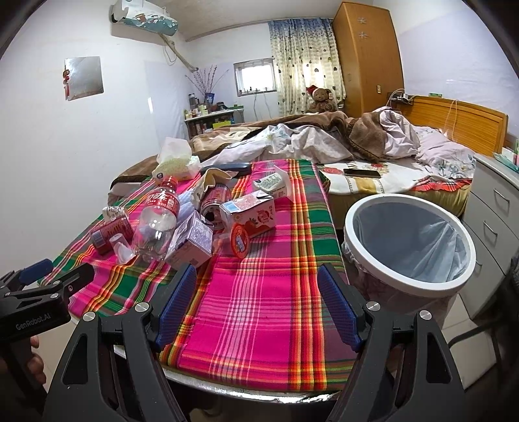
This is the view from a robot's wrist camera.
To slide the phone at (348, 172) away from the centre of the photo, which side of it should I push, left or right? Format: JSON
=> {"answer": "left"}
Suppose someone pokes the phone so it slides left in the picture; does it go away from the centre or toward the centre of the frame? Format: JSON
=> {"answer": "toward the centre"}
